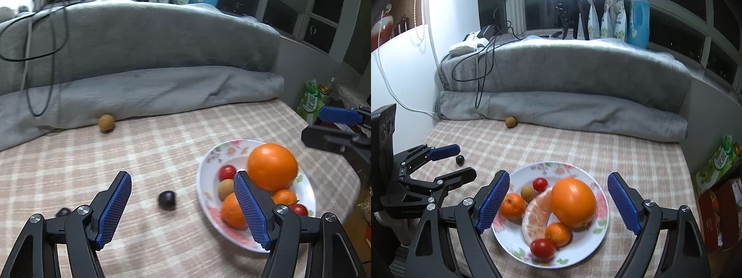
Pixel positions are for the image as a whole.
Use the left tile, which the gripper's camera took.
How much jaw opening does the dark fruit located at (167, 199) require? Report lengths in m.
0.022 meters.

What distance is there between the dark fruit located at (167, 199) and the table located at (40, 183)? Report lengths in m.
0.180 meters.

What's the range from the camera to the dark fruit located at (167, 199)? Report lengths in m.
0.197 meters.

